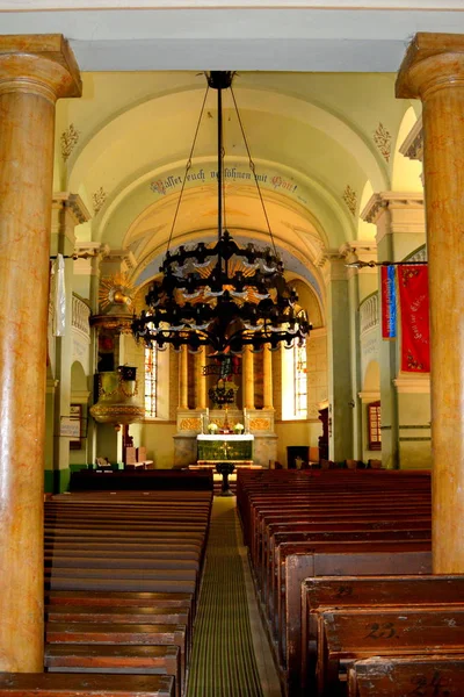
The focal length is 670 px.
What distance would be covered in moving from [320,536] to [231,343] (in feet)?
19.2

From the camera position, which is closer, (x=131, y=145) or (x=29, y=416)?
(x=29, y=416)

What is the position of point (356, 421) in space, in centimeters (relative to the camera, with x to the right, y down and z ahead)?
(294, 171, 1567)

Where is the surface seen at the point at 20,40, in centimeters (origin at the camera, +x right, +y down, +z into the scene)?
(-113, -164, 354)

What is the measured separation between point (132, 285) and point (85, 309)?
362 cm

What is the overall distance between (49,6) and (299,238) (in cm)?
1608

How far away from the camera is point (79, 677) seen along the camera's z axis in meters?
2.35

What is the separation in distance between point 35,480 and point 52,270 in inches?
260

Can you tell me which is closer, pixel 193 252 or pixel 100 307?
pixel 193 252

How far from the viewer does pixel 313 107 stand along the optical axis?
1232 cm

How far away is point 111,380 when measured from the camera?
14703 mm

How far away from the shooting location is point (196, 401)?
999 inches

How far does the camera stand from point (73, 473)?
12641mm

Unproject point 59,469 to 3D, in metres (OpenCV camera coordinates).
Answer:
(-2.99, 2.11, 11.56)

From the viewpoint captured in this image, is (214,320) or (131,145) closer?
(214,320)

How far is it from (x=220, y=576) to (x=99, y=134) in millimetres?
8403

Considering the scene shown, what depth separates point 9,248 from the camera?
3332 mm

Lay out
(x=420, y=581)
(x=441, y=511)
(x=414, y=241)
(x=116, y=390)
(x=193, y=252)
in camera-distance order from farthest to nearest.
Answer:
(x=116, y=390), (x=414, y=241), (x=193, y=252), (x=441, y=511), (x=420, y=581)

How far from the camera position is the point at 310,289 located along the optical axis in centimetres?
2366

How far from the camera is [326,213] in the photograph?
16.3 meters

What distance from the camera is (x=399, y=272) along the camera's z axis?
34.7ft

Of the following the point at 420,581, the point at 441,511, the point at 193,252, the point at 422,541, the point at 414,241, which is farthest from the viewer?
the point at 414,241

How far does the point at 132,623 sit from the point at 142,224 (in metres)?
15.3
